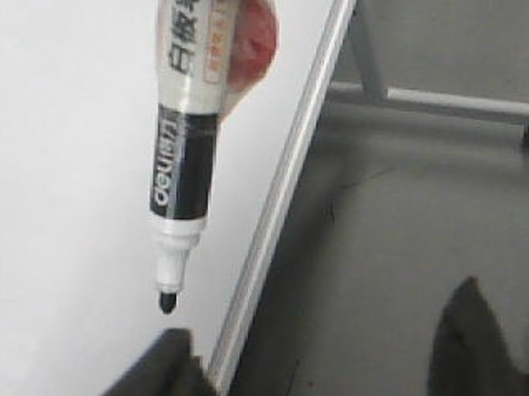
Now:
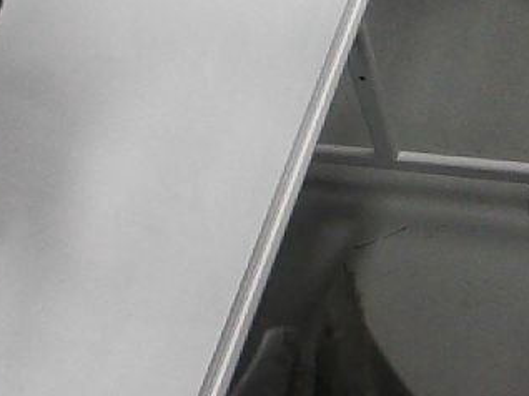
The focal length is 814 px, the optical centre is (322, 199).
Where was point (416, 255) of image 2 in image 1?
[404, 197]
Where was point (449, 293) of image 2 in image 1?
[438, 237]
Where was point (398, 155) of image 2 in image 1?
[388, 92]
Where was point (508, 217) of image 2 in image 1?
[498, 157]
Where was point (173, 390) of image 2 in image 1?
hidden
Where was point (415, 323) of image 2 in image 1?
[402, 268]
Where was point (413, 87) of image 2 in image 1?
[401, 17]
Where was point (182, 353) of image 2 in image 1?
hidden
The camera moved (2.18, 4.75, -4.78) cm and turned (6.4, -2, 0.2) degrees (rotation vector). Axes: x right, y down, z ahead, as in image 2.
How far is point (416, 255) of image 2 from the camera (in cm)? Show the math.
In image 1: (404, 197)
Lens distortion: small
Corrected for the turn = (404, 197) rotated by (-6.4, 2, -0.2) degrees = (434, 288)
Disparity in y = 288 - 255 = 33 px
Pixels from centre = 288 - 199 = 89 px
Depth = (focal length * move down - pixels from centre * move ahead) / disparity = (814 * 4.75 - 89 * (-4.78)) / 33 = (3866.5 - (-425.42)) / 33 = 4291.92 / 33 = 130.1 cm
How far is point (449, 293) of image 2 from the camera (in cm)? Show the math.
In image 1: (438, 237)
Lens distortion: small
Corrected for the turn = (438, 237) rotated by (-6.4, 2, -0.2) degrees = (469, 329)
Disparity in y = 329 - 293 = 36 px
Pixels from centre = 329 - 199 = 130 px
Depth = (focal length * move down - pixels from centre * move ahead) / disparity = (814 * 4.75 - 130 * (-4.78)) / 36 = (3866.5 - (-621.4)) / 36 = 4487.9 / 36 = 124.7 cm
